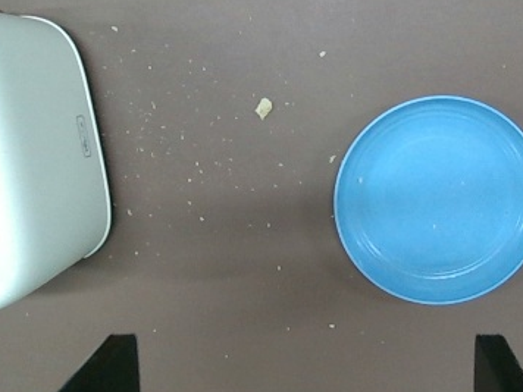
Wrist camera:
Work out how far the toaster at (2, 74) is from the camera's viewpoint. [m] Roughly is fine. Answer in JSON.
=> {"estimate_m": 0.40}
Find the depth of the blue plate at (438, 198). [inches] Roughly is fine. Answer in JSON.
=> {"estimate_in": 22}
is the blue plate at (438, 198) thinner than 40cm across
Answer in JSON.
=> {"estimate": true}
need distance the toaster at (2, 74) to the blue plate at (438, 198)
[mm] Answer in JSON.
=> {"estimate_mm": 380}
